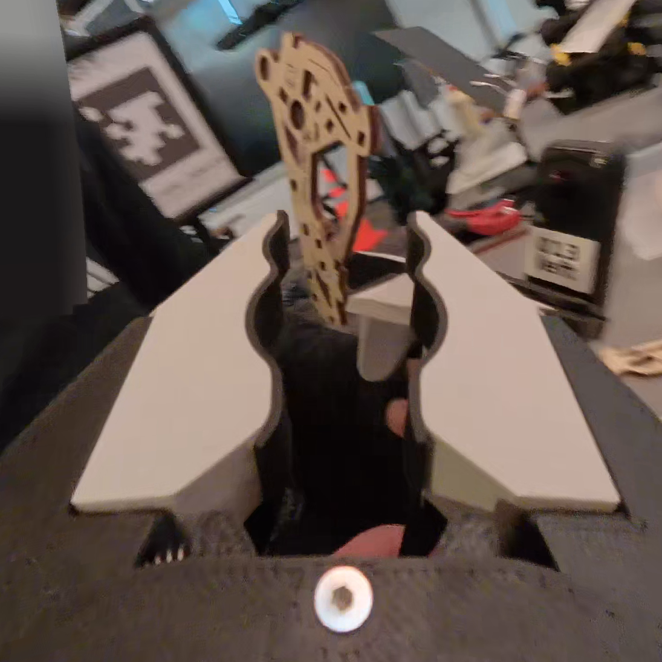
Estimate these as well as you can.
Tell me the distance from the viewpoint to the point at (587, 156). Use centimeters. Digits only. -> 23.0
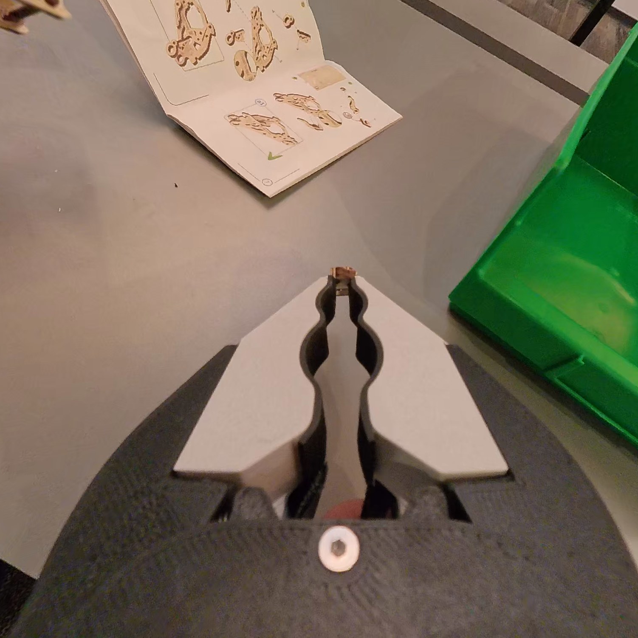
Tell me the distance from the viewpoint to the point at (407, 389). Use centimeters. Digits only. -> 8.0
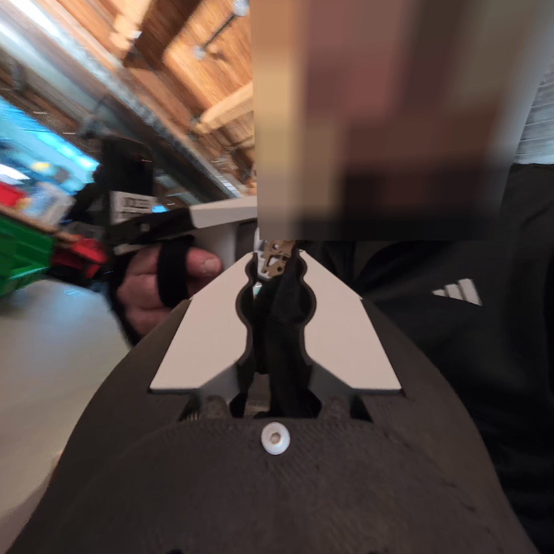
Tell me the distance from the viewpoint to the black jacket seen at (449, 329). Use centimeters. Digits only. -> 22.1
